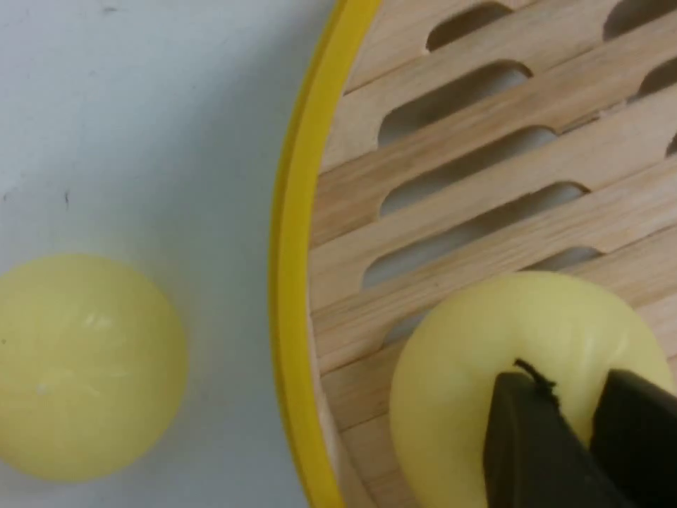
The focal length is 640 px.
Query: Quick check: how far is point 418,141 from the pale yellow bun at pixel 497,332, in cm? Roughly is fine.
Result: I'd say 5 centimeters.
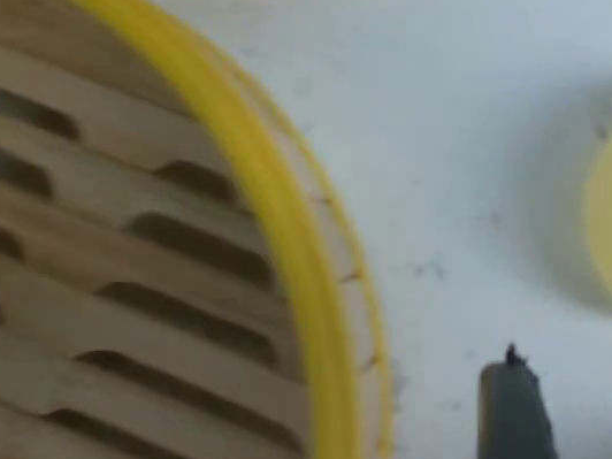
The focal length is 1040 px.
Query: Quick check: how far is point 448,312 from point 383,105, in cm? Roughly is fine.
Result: I'd say 5 centimeters.
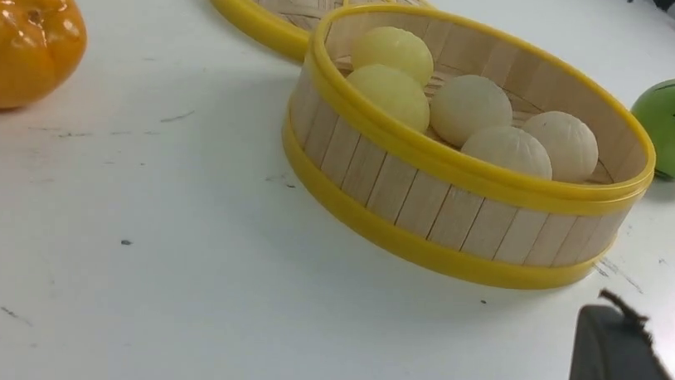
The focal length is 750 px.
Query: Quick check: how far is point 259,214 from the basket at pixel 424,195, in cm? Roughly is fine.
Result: I'd say 9 centimeters.
